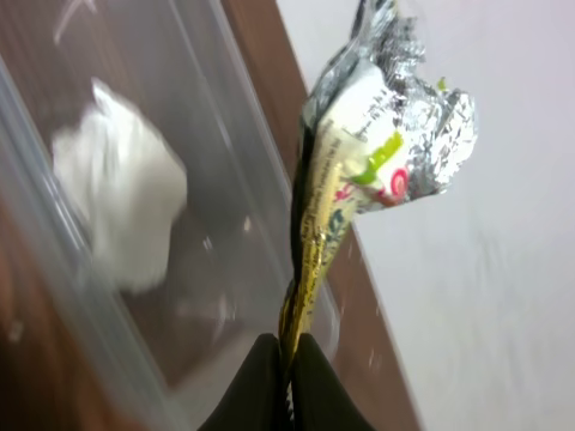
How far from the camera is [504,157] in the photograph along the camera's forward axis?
364mm

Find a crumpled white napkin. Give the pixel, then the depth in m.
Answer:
[121, 184], 0.245 m

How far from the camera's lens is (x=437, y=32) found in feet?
1.186

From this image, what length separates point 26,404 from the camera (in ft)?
0.700

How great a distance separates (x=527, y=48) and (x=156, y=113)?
309 mm

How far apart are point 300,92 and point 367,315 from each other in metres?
0.278

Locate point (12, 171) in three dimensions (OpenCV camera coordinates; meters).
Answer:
(-0.159, -0.025, 0.223)

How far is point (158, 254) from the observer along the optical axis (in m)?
0.264

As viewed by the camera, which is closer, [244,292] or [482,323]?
[244,292]

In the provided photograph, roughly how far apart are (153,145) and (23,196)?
82 millimetres

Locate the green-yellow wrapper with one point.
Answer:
(379, 138)

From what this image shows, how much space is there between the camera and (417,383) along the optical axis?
20.40 inches

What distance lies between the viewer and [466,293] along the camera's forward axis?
434mm

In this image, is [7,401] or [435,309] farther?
[435,309]

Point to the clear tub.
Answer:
(8, 157)

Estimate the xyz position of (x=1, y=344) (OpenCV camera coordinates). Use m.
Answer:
(-0.156, 0.070, 0.209)

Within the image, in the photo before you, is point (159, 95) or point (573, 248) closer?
point (159, 95)

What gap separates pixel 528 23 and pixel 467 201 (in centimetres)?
16.5

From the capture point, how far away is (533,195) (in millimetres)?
361

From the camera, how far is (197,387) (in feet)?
0.951
